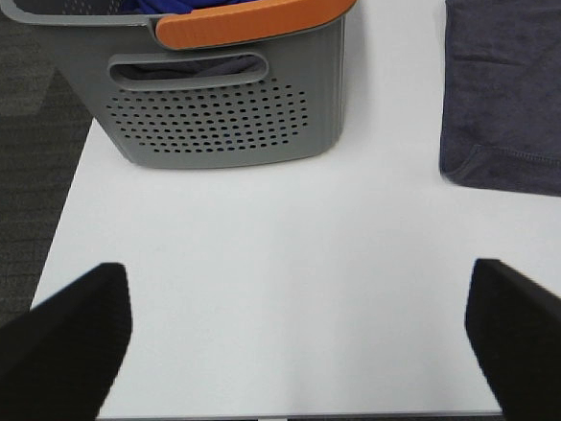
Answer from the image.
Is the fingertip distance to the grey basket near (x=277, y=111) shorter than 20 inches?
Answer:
Yes
